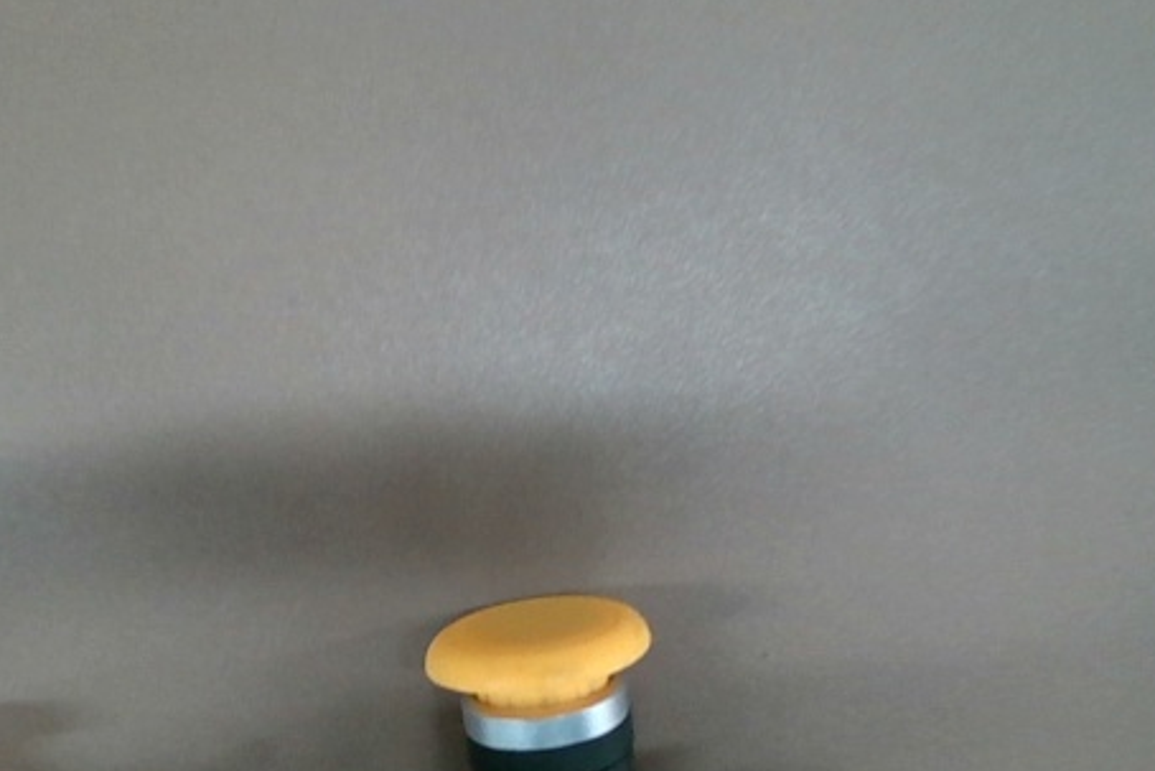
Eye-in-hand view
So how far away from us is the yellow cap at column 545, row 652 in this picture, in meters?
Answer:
~0.172m
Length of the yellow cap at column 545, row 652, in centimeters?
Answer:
~3.8cm
